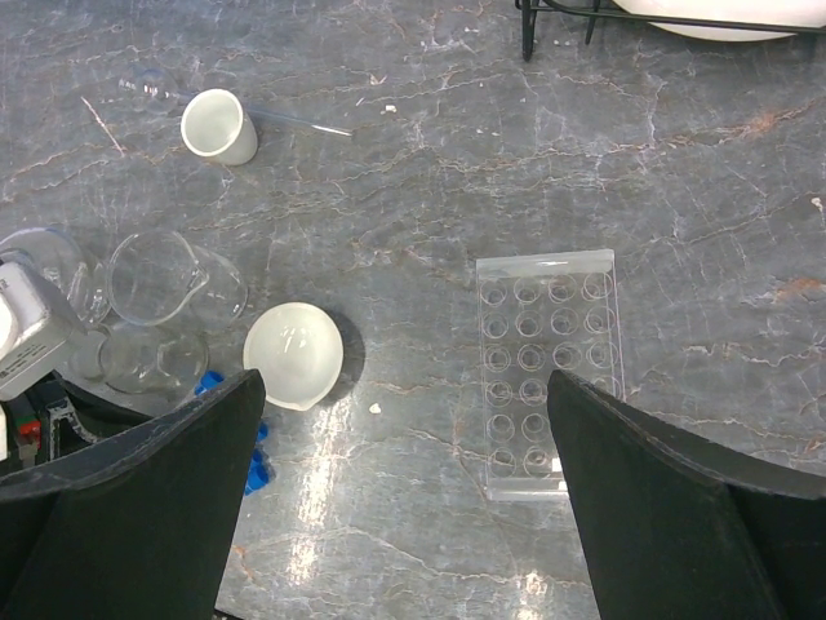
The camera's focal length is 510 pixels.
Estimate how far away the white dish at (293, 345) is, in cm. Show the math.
True size ≈ 6.5 cm
Opposite edges: (266, 312), (324, 395)
Apparent size = sqrt((324 - 266)^2 + (395 - 312)^2) = 101 px
Distance = focal length * true size / apparent size = 510 * 6.5 / 101 = 32.8 cm
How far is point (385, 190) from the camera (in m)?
0.339
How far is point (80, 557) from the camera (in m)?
0.067
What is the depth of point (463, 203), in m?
0.328
